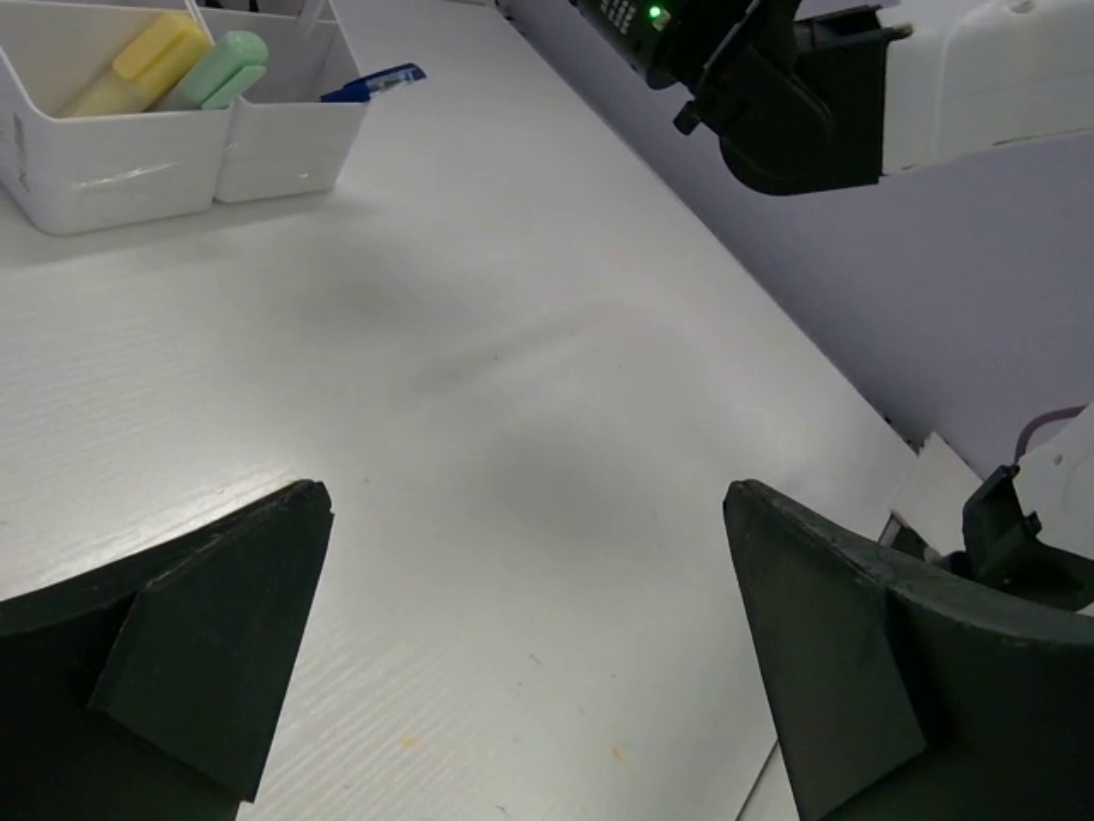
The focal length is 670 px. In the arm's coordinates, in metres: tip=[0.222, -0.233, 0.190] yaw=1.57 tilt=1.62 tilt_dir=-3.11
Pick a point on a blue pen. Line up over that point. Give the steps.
Blue pen: pixel (363, 89)
Where the gripper would land: (323, 727)
Error right in the image ~ -0.076 m, ignoring height (the point only appears right of the landing spot because of the viewpoint)
Error up in the image ~ 0.335 m
Image right, in the arm's axes = (cos(yaw), sin(yaw)) = (cos(1.57), sin(1.57)) = (0.001, 1.000)
Image up, in the arm's axes = (-sin(yaw), cos(yaw)) = (-1.000, 0.001)
Move = error right * image right + error up * image up = -0.076 * (0.001, 1.000) + 0.335 * (-1.000, 0.001) = (-0.335, -0.076) m
Goal = tip + move = (0.222, -0.233) + (-0.335, -0.076) = (-0.113, -0.309) m
Length of the move = sqrt((-0.335)**2 + (-0.076)**2) = 0.344 m
Lined up to begin with (within 0.02 m)? 0.344 >= 0.02, so no
